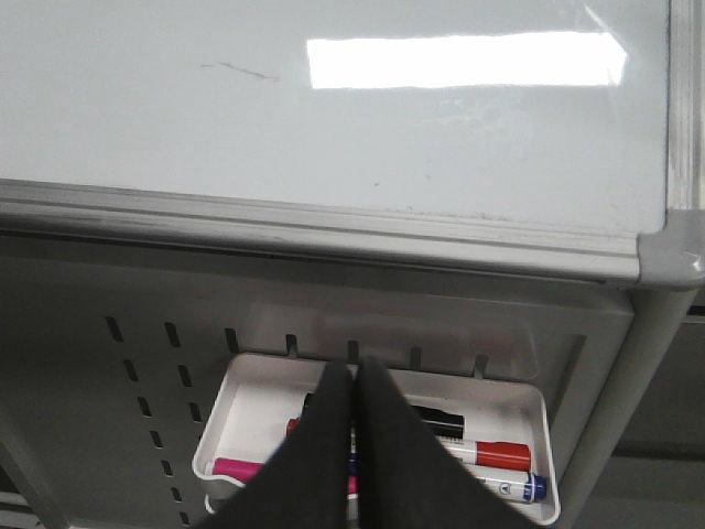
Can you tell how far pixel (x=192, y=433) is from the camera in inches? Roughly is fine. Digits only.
17
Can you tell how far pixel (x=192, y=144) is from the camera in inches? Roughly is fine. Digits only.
10
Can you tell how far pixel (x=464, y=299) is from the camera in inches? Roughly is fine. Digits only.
11
